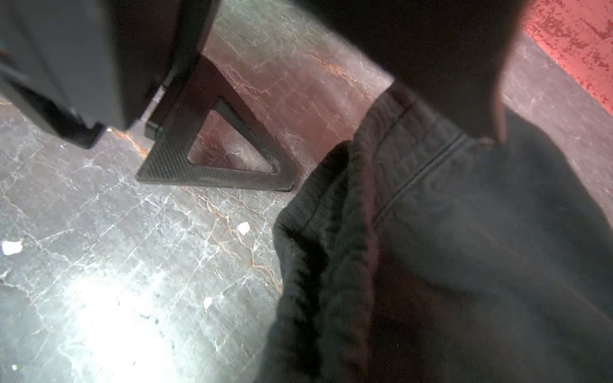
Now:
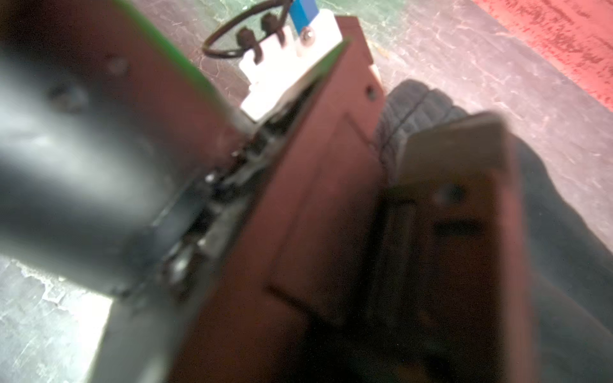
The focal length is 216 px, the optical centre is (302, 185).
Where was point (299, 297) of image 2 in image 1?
moved
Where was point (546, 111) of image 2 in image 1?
[533, 93]
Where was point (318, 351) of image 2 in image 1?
on the gripper
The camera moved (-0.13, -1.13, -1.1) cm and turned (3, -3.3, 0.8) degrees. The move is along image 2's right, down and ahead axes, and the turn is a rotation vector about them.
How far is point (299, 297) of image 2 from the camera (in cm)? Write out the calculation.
Match in image 1: it moved, so can't triangulate
Depth ≈ 2.9 cm
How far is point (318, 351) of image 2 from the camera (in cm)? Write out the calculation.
Match in image 1: it moves with the camera, so can't triangulate
Depth ≈ 2.5 cm
